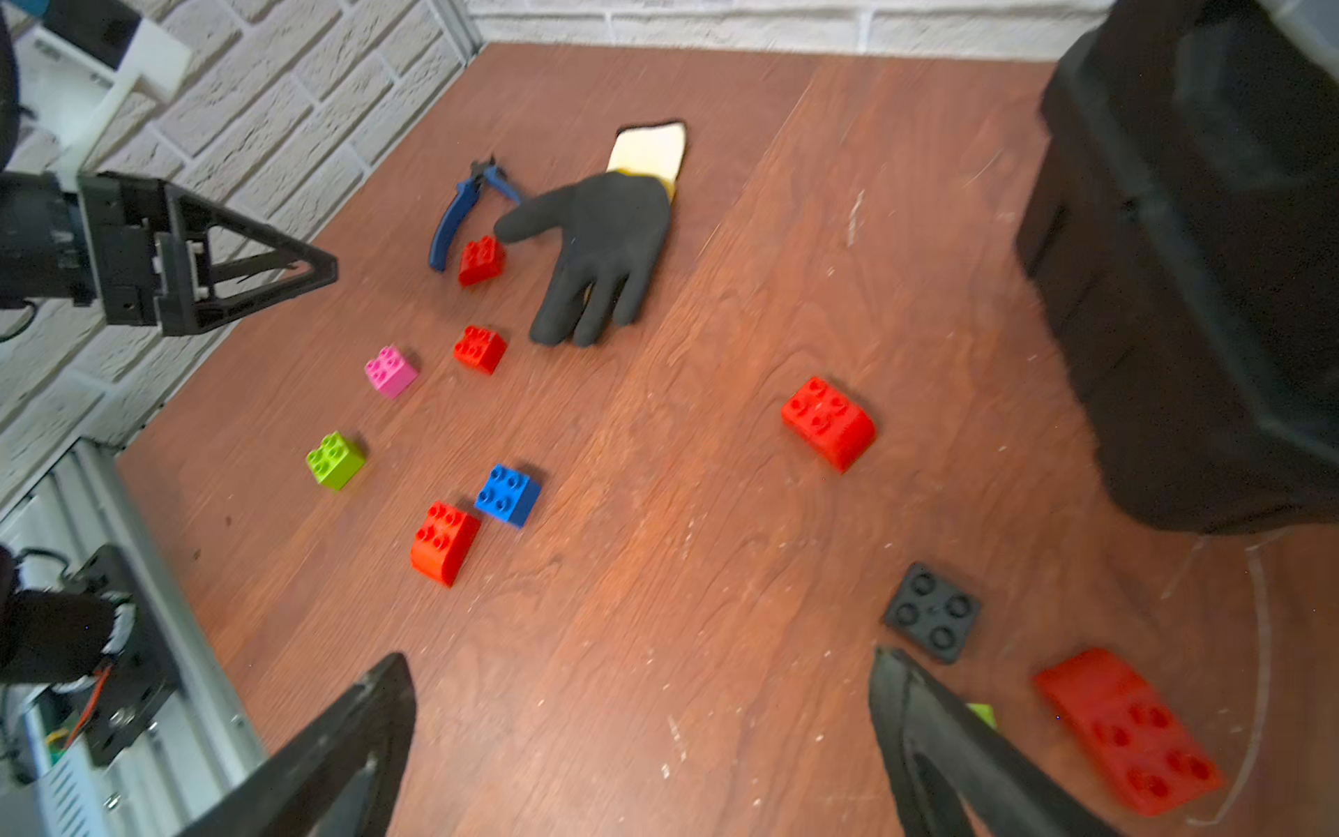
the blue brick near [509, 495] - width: 0.04 meters
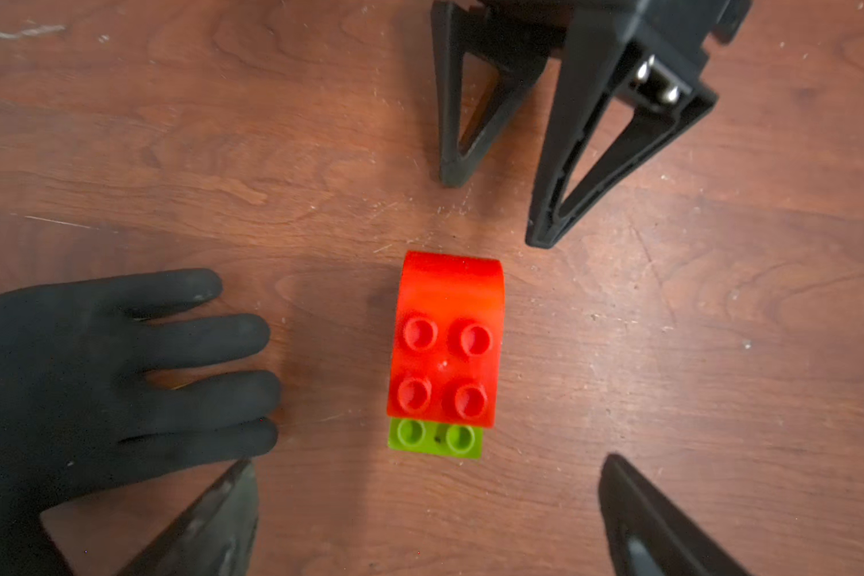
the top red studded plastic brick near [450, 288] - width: 0.03 meters
